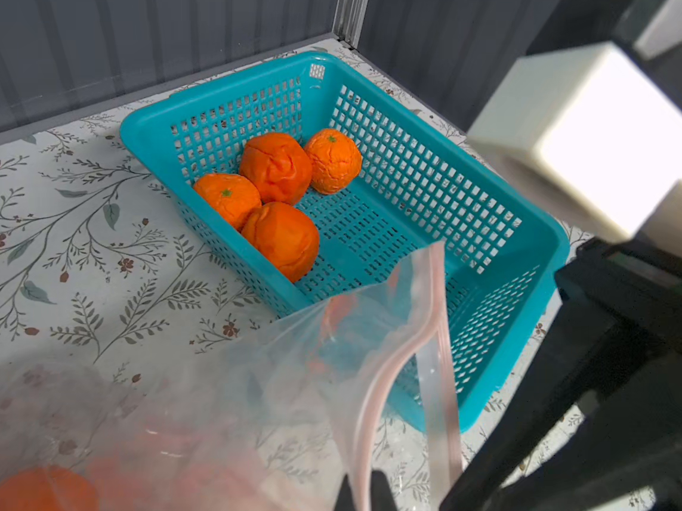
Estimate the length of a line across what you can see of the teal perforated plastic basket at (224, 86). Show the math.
Physical size ≈ 36.1 cm
Opposite edges: (182, 90), (524, 346)
Size in the image = √((524 − 182)² + (346 − 90)²) = 427 px
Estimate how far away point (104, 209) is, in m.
0.40
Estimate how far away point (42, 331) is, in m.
0.32
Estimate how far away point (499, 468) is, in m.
0.12
